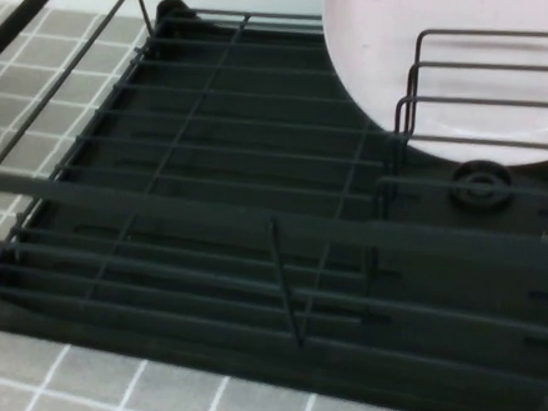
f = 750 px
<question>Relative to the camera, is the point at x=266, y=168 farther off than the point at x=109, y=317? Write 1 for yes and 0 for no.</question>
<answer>1</answer>
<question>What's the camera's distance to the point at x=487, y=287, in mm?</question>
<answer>452</answer>
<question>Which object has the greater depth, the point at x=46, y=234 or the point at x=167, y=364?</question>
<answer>point at x=46, y=234</answer>
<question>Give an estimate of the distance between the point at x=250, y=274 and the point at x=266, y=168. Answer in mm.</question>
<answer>104</answer>
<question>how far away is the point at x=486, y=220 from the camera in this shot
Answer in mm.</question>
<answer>493</answer>
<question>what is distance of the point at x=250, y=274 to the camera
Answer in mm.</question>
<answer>491</answer>
